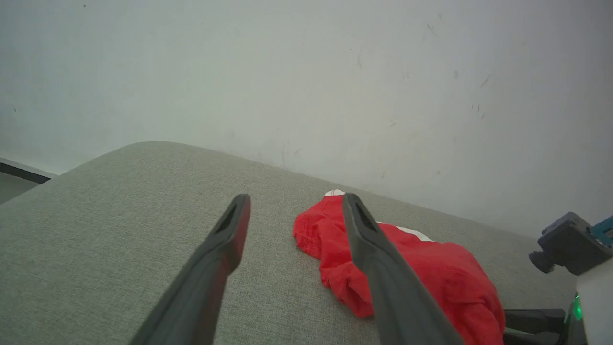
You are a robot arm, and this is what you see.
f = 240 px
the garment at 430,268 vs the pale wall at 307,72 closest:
The garment.
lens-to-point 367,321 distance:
213 mm.
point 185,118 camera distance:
613 mm.
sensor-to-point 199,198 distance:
322 mm.
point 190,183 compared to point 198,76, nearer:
Point 190,183.
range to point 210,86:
568 mm.
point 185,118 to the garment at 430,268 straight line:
626 mm.
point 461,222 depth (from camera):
438 mm.
